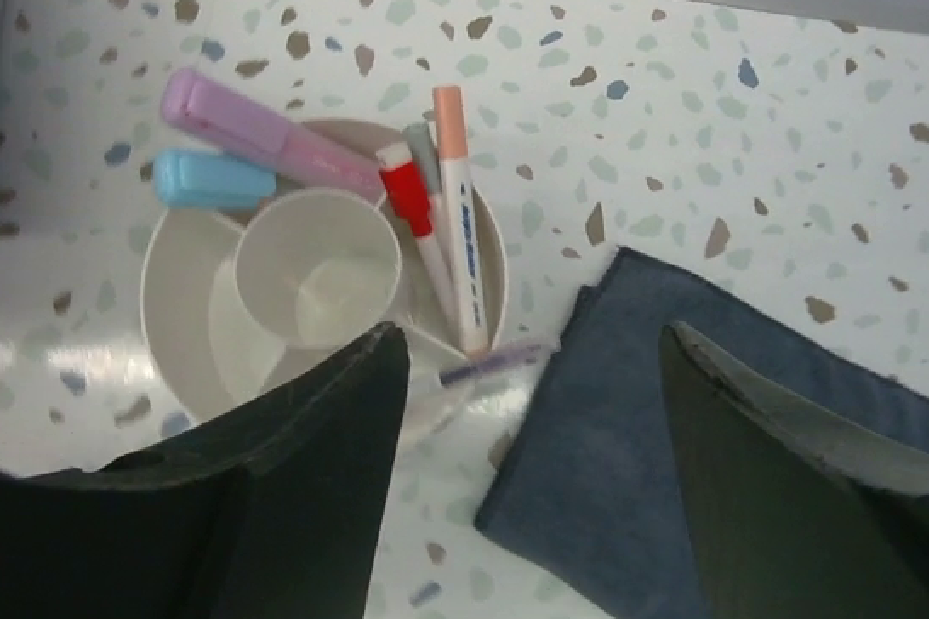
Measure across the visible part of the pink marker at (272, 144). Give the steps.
Real span ≈ 2.1 cm
Endpoints: (263, 165), (285, 119)
Span in the image = √((285 − 263)² + (165 − 119)²) = 51 px
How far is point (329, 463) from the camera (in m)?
0.10
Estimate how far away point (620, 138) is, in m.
0.41
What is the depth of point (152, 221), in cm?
36.8
